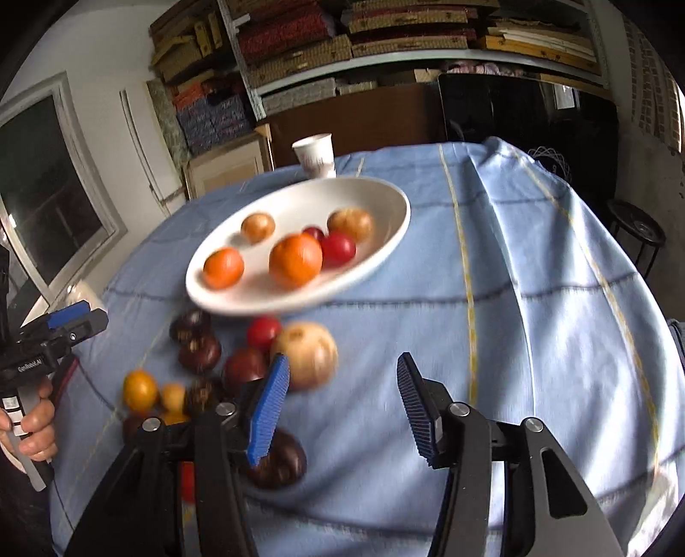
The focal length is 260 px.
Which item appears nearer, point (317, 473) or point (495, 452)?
point (495, 452)

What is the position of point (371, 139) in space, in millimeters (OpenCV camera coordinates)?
(128, -722, 1094)

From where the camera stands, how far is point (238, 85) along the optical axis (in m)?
1.123

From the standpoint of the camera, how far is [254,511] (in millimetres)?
108

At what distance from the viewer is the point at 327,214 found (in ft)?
1.090

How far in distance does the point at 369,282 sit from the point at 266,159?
49.01 inches

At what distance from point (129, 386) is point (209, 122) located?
166.8cm

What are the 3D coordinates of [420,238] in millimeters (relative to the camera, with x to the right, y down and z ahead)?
(78, -55, 260)

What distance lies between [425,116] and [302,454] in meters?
1.271

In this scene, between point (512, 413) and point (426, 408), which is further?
point (512, 413)

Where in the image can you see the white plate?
(386, 240)

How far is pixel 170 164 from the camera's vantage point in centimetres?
124.8

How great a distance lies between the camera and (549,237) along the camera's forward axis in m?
0.207

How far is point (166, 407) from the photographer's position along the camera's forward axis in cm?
15.4

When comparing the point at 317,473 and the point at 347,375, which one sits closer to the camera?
the point at 317,473

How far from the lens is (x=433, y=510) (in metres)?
0.092

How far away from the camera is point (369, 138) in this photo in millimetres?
1093

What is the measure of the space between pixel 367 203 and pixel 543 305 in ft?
0.752
